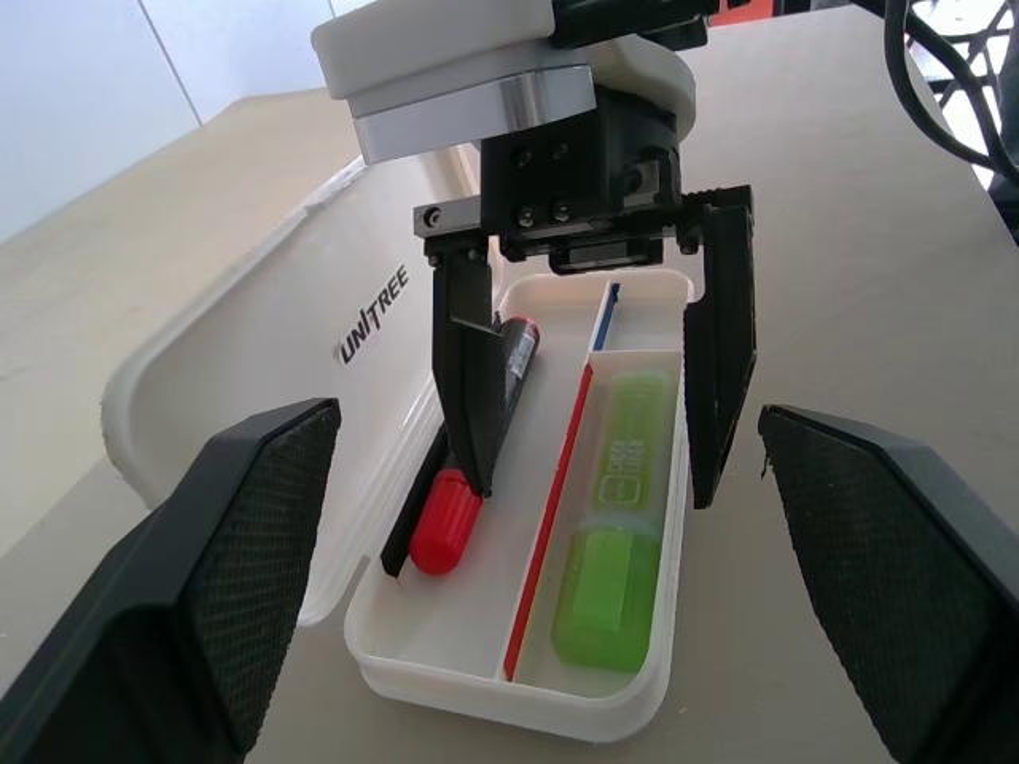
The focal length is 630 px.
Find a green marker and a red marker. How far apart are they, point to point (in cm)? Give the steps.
Green marker: pixel (607, 596), depth ~ 16.3 cm
Red marker: pixel (448, 521), depth ~ 19.3 cm
Gap across the image ~ 4.6 cm
Depth gap = 19.3 - 16.3 = 3.0 cm
Straight-line distance = sqrt(gap across the image**2 + depth gap**2) = sqrt(4.6**2 + 3.0**2) = 5.5 cm
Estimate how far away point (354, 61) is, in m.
0.114
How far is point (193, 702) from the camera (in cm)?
6.2
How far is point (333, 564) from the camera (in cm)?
17.8
